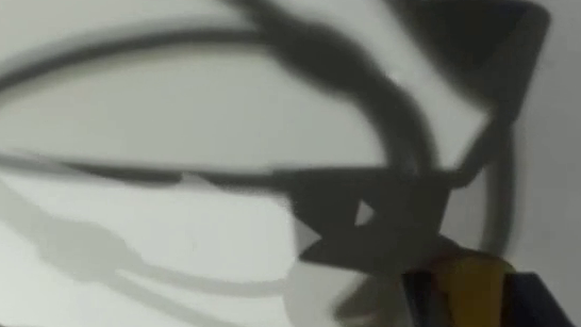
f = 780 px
The surface at x=416, y=111 lies at a distance from the surface at x=308, y=275 of about 58 millimetres.
Between the surface at x=416, y=91 and the surface at x=308, y=275, the one closer to the camera is the surface at x=416, y=91.
From the look of it, the surface at x=499, y=211 is 200 millimetres from the camera.
The image puts the surface at x=471, y=76 at a depth of 178 millimetres.
The surface at x=416, y=111 lies at roughly 184 millimetres from the camera.
Seen from the camera, the surface at x=369, y=189 lies at a depth of 197 millimetres.
In this image, the depth of the surface at x=488, y=180 is roughly 195 millimetres.
Between the surface at x=499, y=211 and the surface at x=369, y=189, the distance is 35 millimetres.
